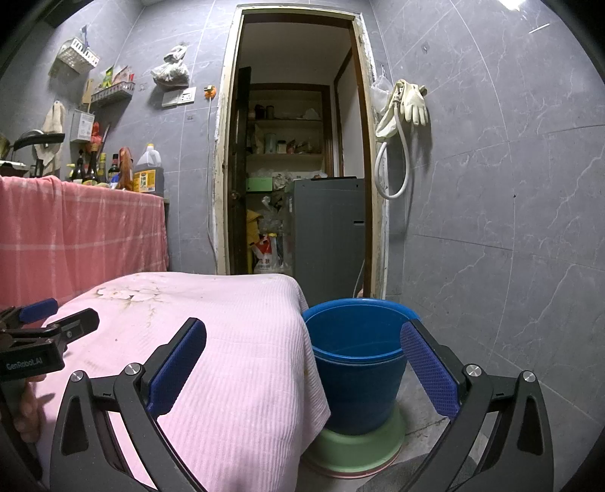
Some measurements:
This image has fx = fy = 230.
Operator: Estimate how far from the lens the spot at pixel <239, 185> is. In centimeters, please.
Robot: About 172.0 cm.
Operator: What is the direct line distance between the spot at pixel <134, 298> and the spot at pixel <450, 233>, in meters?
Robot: About 0.907 m.
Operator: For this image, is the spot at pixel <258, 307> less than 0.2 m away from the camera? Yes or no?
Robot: No.
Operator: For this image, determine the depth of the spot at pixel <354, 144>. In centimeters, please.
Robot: About 166.9 cm.
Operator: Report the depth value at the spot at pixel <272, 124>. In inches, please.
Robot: About 82.0 in.
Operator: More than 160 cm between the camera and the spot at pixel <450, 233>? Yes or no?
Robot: No.
